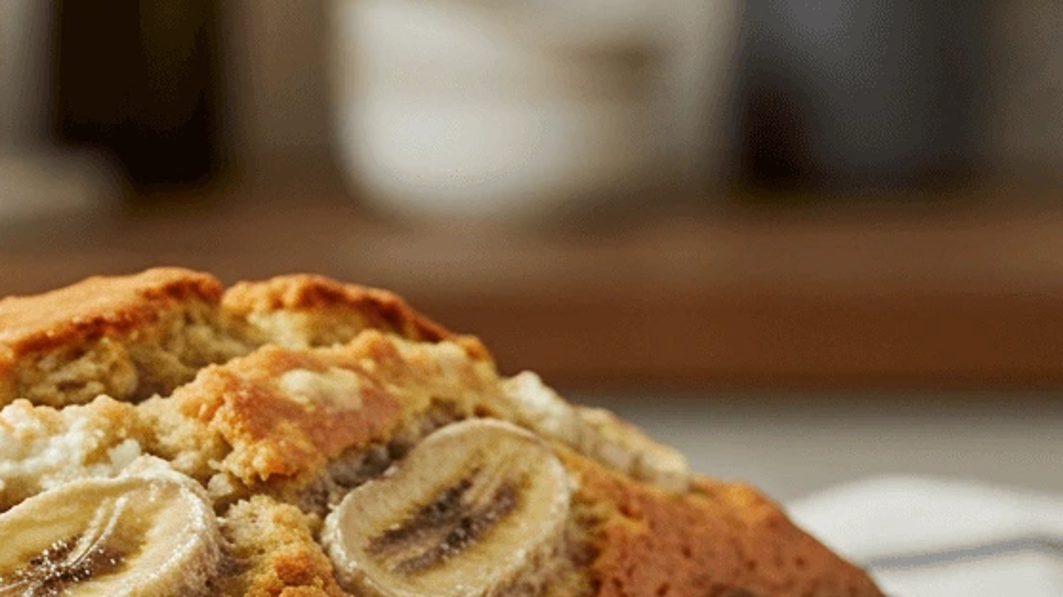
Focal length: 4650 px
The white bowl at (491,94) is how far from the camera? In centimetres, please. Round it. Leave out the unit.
144
